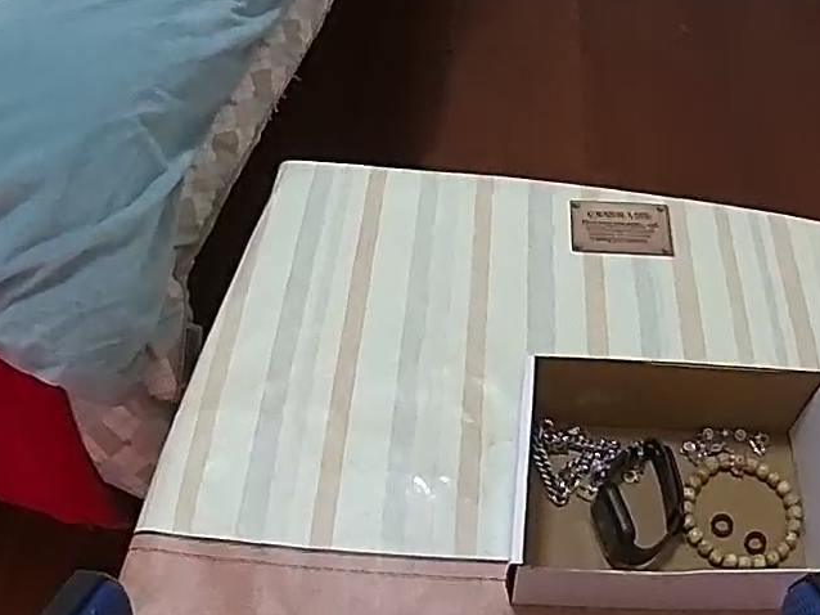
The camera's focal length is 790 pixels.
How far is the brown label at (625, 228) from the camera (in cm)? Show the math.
Physical span: about 7.6 cm
Opposite edges: (571, 226), (671, 230)
Span in the image = sqrt((671 - 571)^2 + (230 - 226)^2) = 100 px
Depth = focal length * physical span / span in the image = 790 * 7.6 / 100 = 60.0 cm
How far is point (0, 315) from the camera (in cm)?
45.6
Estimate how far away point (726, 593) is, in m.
0.379
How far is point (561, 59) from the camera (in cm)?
141.4
